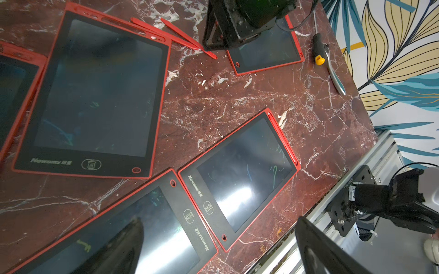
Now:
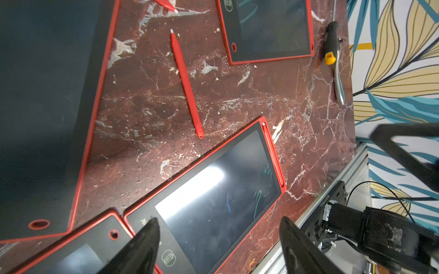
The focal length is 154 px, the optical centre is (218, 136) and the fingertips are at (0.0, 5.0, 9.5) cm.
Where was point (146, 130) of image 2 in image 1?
[187, 119]
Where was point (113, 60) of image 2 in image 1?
[168, 81]
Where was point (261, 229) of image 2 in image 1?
[282, 201]
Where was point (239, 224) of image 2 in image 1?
[261, 192]
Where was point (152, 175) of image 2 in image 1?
[193, 148]
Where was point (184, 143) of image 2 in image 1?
[211, 127]
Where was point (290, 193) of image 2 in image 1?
[306, 172]
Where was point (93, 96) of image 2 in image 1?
[159, 100]
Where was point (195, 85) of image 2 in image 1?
[214, 91]
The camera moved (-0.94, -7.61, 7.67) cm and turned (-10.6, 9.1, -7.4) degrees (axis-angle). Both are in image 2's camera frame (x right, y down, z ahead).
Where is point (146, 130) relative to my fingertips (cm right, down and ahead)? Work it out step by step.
Same point in image 1: (187, 119)
Lens distortion: small
With the camera's turn undone = (187, 119) rotated by (10.6, -9.1, 7.4) degrees = (163, 82)
Disparity in y = 82 - 130 = -48 px
Pixels from centre = 82 - 136 = -54 px
Depth = (focal length * move down - pixels from centre * move ahead) / disparity = (154 * (-7.61) - (-54) * 7.67) / (-48) = (-1171.94 - (-414.18)) / (-48) = -757.76 / (-48) = 15.8 cm
Right of the camera = (x - centre x) * depth / focal length = (146 - 218) * 15.8 / 154 = -7.4 cm
Down from the camera = (y - centre y) * depth / focal length = (130 - 136) * 15.8 / 154 = -0.6 cm
From the fingertips = (right, down, depth) - fingertips = (-7.4, -0.6, 15.8) - (0.0, 5.0, 9.5) = (-7.4, -5.6, 6.3) cm
Between the fingers? no
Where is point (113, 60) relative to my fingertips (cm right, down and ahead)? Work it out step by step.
Same point in image 1: (168, 81)
Lens distortion: small
With the camera's turn undone = (168, 81) rotated by (10.6, -9.1, 7.4) degrees = (144, 32)
Disparity in x = 144 - 113 = 31 px
Pixels from centre = 144 - 218 = -74 px
Depth = (focal length * move right - pixels from centre * move ahead) / disparity = (154 * (-0.94) - (-74) * 7.67) / 31 = (-144.76 - (-567.58)) / 31 = 422.82 / 31 = 13.6 cm
Right of the camera: about -9.3 cm
Down from the camera: about -6.3 cm
From the fingertips = (right, down, depth) - fingertips = (-9.3, -6.3, 13.6) - (0.0, 5.0, 9.5) = (-9.3, -11.3, 4.1) cm
Between the fingers? no
